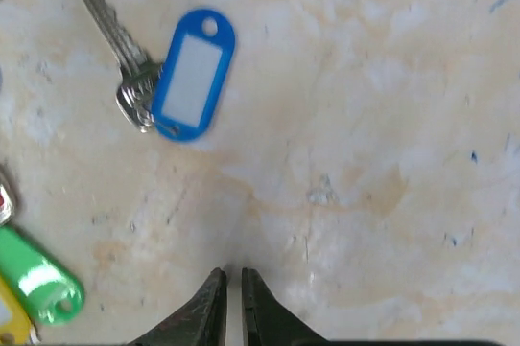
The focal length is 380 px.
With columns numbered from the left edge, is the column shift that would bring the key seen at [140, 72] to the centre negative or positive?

positive

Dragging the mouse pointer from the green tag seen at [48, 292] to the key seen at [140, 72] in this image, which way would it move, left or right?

right

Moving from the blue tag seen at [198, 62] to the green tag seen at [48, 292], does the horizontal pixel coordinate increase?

no

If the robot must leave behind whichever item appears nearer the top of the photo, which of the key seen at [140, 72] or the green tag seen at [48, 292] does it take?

the green tag

